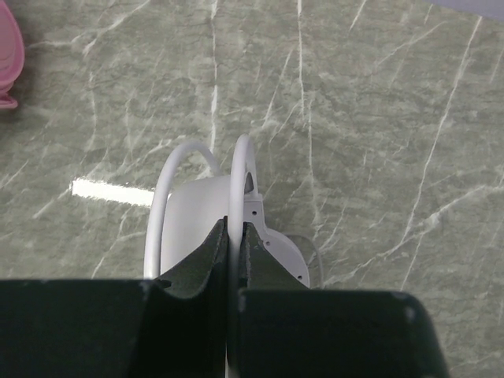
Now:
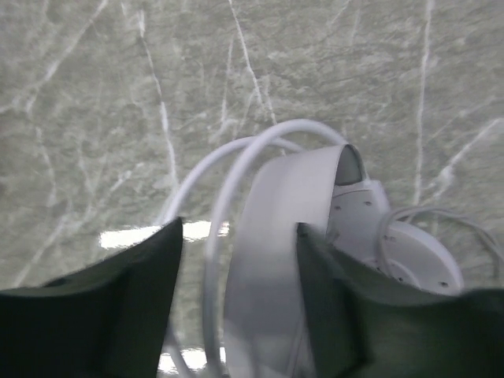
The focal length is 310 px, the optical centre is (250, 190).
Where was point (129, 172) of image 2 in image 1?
[170, 141]
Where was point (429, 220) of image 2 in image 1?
[411, 252]
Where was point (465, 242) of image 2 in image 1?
[432, 276]
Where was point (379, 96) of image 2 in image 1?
[399, 138]
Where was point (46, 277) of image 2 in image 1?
[67, 217]
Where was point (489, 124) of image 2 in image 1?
[476, 187]
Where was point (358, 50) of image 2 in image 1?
[394, 94]
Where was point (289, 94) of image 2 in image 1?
[328, 114]
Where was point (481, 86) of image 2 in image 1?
[479, 155]
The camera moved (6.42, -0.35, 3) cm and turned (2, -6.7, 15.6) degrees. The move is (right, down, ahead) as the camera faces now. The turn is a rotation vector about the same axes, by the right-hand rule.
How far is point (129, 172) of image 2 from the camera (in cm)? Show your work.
In image 1: (170, 141)
Lens distortion: small
With the camera's turn undone = (170, 141) rotated by (-2, 6.7, -15.6) degrees = (199, 171)
Shift in x = 199 - 129 = 70 px
Pixels from centre = 199 - 250 = -51 px
Depth = (focal length × move right - pixels from centre × move ahead) / shift = (310 × 6.42 - (-51) × 3) / 70 = (1990.2 - (-153)) / 70 = 2143.2 / 70 = 30.6 cm
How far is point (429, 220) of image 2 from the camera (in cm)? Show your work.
In image 1: (411, 252)
Lens distortion: small
With the camera's turn undone = (411, 252) rotated by (-2, 6.7, -15.6) degrees = (474, 214)
Shift in x = 474 - 429 = 45 px
Pixels from centre = 474 - 250 = 224 px
Depth = (focal length × move right - pixels from centre × move ahead) / shift = (310 × 6.42 - 224 × 3) / 45 = (1990.2 - 672) / 45 = 1318.2 / 45 = 29.3 cm
